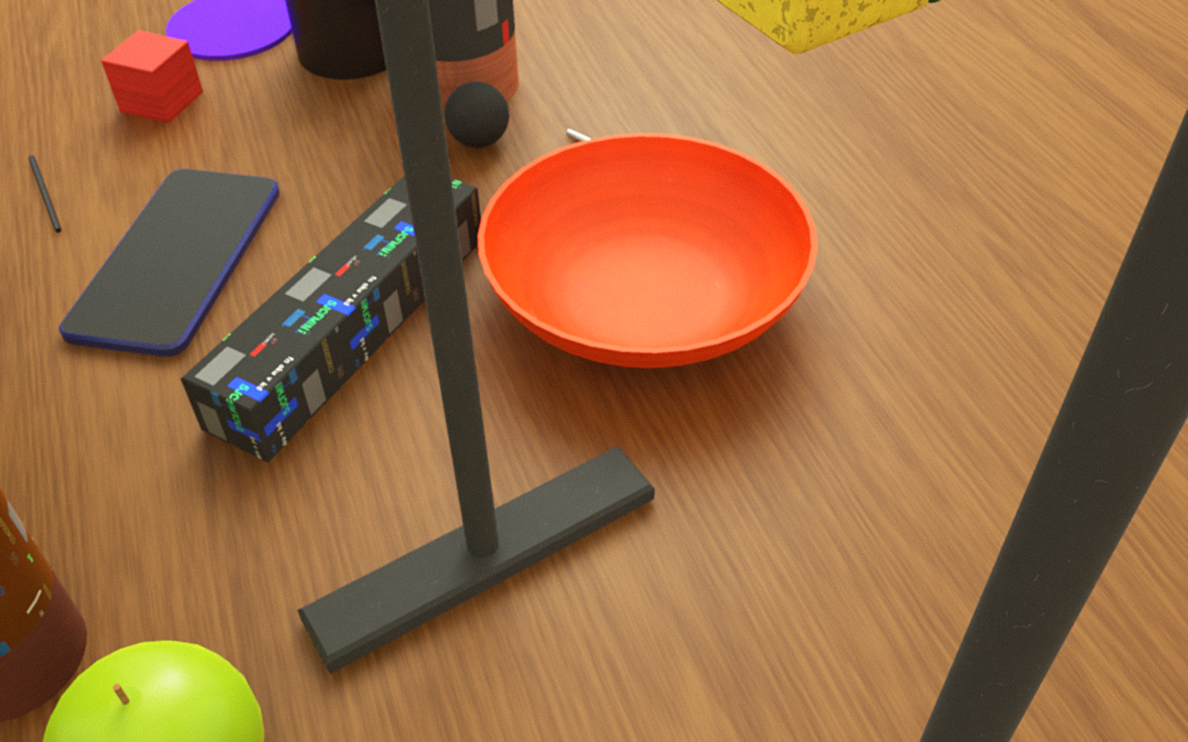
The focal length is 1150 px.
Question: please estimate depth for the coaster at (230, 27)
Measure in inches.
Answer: 31.9 inches

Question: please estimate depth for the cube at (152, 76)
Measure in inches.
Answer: 28.0 inches

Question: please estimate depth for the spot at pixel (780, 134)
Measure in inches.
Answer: 28.3 inches

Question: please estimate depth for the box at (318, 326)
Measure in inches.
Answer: 21.7 inches

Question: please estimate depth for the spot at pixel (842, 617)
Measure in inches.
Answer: 19.0 inches

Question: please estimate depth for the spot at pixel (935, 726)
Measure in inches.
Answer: 8.3 inches

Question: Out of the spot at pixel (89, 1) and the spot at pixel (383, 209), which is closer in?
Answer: the spot at pixel (383, 209)

